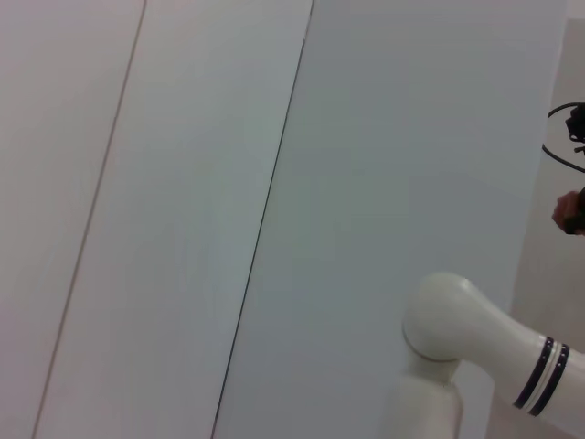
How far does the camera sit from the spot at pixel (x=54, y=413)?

~21.1 inches.

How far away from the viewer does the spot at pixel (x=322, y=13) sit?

~34.2 inches.

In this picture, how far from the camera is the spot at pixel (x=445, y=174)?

~31.5 inches.

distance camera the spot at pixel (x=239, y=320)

~34.1 inches.

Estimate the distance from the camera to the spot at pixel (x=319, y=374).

~32.5 inches.

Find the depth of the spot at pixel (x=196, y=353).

~30.2 inches.

